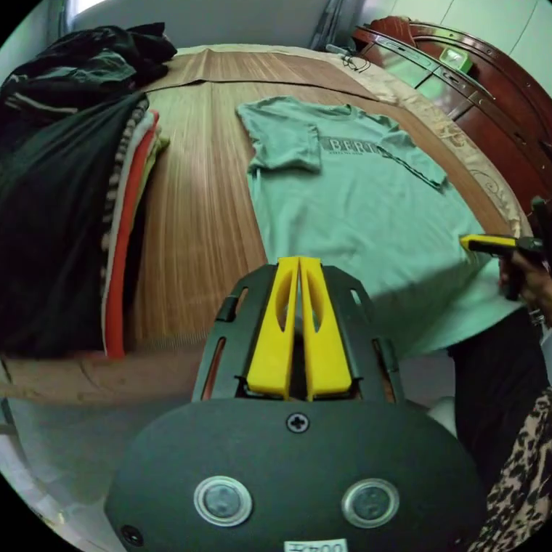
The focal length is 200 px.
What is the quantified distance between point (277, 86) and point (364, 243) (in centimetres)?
62.7

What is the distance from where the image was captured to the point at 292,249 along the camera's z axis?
0.875 ft

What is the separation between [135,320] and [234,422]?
22.8 centimetres

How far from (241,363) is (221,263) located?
197mm

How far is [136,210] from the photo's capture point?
0.241 m

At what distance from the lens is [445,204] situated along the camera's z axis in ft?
1.237

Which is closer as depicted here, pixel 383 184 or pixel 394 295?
pixel 394 295

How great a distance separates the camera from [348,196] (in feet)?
1.088

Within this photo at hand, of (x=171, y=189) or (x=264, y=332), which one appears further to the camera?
(x=171, y=189)

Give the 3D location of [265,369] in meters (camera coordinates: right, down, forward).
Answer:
(-0.004, 0.032, 0.068)

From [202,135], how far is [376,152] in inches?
16.17

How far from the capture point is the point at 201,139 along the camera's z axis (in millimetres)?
347

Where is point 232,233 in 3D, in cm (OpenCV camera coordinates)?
(-6.0, -5.7, 27.1)

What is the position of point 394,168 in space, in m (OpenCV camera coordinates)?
(0.281, -0.256, 0.394)

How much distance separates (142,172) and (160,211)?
0.219 feet

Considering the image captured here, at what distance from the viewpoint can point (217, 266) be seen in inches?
9.85

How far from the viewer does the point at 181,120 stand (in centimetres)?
37.0

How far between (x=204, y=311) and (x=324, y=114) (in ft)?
1.865

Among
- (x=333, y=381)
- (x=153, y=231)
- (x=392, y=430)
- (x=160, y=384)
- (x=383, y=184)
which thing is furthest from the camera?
(x=383, y=184)

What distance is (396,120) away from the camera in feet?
1.798

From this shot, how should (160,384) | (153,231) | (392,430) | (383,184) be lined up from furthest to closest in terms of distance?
(383,184) > (153,231) > (160,384) > (392,430)

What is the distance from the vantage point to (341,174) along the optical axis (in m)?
0.354
